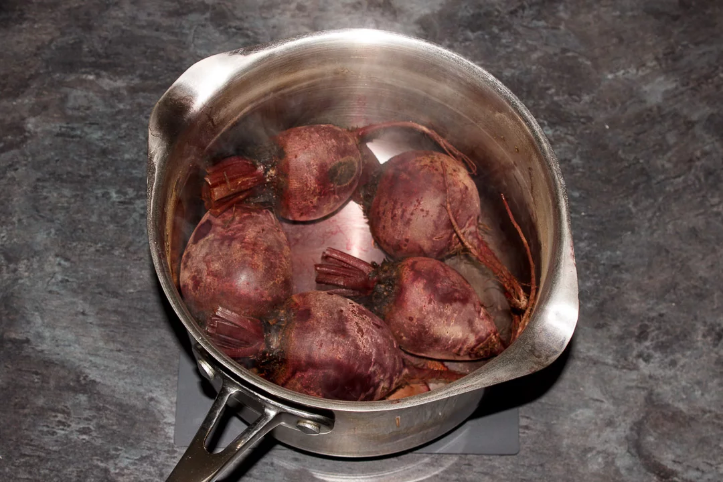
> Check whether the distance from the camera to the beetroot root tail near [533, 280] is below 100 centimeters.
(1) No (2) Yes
(2) Yes
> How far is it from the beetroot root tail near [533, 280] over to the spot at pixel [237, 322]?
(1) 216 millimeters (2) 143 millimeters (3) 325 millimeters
(2) 143 millimeters
